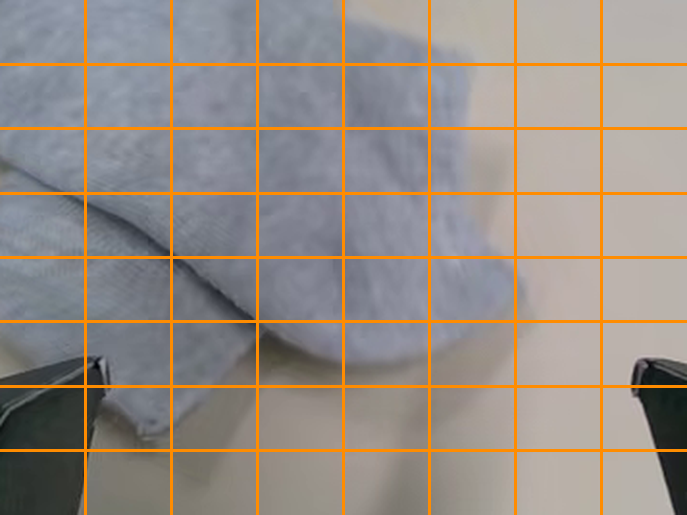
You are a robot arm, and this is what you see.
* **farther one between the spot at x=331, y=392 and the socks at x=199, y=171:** the socks at x=199, y=171
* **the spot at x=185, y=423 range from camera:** 0.145 metres
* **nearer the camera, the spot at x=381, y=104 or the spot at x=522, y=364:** the spot at x=522, y=364
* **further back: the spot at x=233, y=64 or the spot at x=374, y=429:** the spot at x=233, y=64
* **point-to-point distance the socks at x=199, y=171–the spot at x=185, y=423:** 0.059 metres
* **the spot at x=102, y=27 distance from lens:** 0.198 metres
